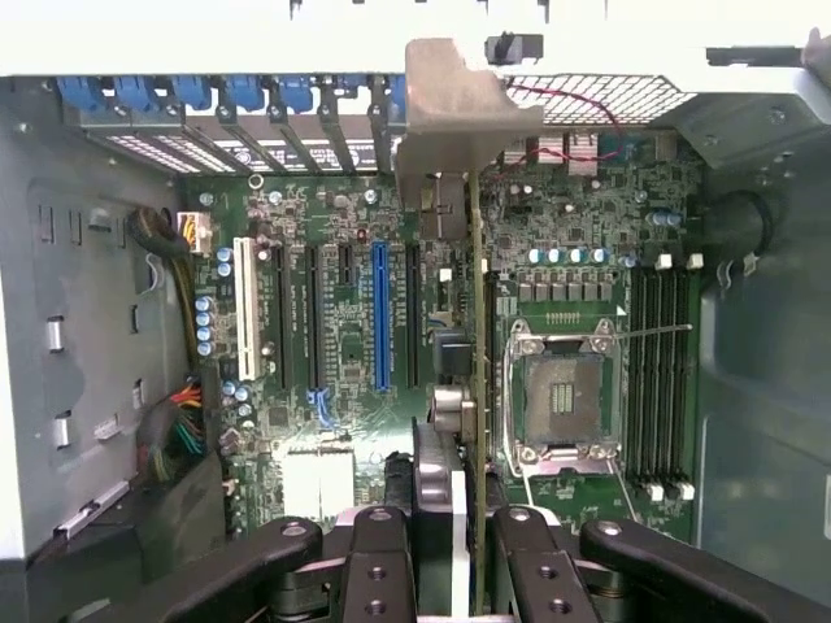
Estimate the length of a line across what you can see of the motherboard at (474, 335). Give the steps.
Actual size ~ 31.5 cm
Opposite edges: (197, 332), (696, 338)
Size in pixels = sqrt((696 - 197)**2 + (338 - 332)**2) = 499 px
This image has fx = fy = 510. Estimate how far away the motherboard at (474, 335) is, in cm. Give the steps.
Distance from the camera = focal length * actual size / size in pixels = 510 * 31.5 / 499 = 32.2 cm
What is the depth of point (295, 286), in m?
0.317
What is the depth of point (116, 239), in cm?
24.3
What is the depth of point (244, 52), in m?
0.162
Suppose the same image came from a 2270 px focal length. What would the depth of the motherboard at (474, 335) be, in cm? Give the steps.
Distance from the camera = focal length * actual size / size in pixels = 2270 * 31.5 / 499 = 143.3 cm
